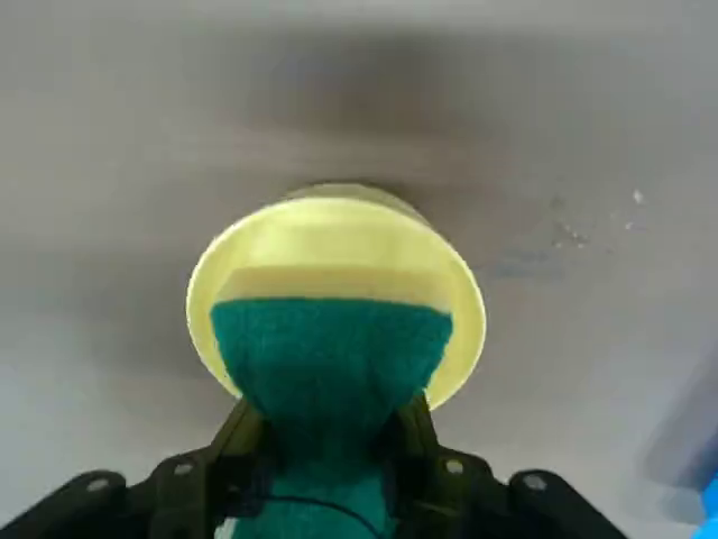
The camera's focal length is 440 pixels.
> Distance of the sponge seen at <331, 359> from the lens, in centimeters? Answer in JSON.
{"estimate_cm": 11.9}
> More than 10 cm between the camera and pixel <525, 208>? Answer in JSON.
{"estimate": true}
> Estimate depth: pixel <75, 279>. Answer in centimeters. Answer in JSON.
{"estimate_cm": 21.4}
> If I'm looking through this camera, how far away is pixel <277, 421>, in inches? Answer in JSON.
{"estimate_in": 4.8}
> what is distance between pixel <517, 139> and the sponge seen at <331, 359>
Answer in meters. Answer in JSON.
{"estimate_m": 0.117}
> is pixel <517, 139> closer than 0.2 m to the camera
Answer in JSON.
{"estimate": true}
